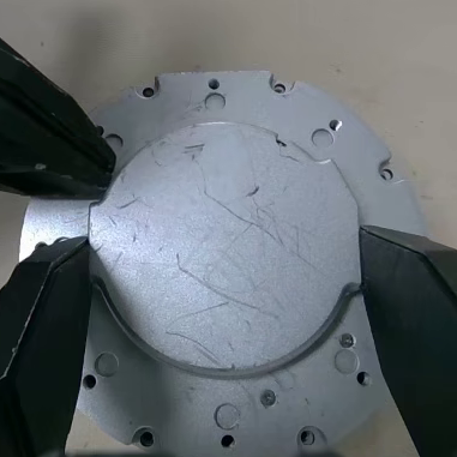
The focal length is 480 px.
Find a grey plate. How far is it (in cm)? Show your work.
Location: (230, 346)
Endpoints: (25, 219), (359, 296)
Size in the image = sqrt((359 - 25)**2 + (296 - 219)**2) = 343 px
Physical size ~ 7.2 cm
Distance from the camera = focal length * physical size / size in the image = 480 * 7.2 / 343 = 10.1 cm
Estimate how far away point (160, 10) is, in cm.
14.3
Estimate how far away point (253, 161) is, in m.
0.101
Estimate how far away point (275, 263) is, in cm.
9.6
